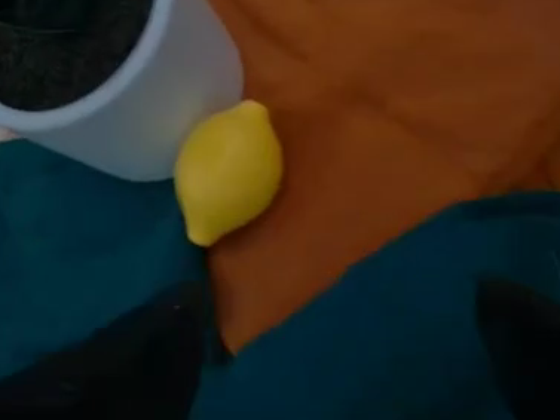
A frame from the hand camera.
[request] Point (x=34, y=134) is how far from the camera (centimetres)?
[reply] 17.8 centimeters
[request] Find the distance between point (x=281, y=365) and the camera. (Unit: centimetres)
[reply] 18.8 centimeters
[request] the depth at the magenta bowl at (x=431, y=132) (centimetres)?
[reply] The camera can't see the magenta bowl from here.
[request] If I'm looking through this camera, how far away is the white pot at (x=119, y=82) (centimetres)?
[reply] 16.9 centimeters
